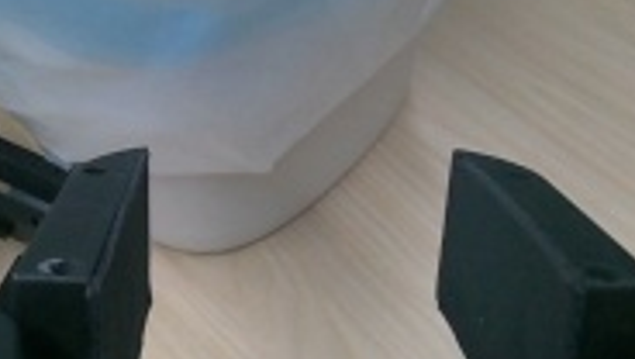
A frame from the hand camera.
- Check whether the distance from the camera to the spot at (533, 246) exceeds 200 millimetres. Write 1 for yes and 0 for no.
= 0
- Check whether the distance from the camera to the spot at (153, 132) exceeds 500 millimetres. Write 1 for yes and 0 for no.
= 0
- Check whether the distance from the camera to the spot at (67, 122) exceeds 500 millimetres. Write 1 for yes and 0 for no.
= 0
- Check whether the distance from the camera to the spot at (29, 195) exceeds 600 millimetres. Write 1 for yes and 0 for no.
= 0
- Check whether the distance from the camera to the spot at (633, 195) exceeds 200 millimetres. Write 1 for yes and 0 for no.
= 1
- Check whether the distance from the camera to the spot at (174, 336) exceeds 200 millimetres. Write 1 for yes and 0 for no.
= 1
